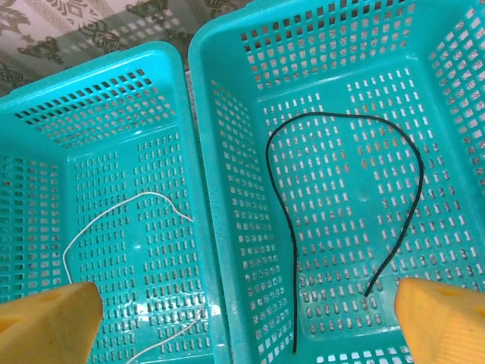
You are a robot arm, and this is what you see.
how should the end effector move to reach the teal basket at (x=402, y=61), relative to itself 0.175 m to the right, 0.056 m up, 0.279 m forward
Would lining up on the wallpaper mean heading right? no
In the wrist image, what vertical offset does the wallpaper have from the end effector's pointing axis? 0.081 m up
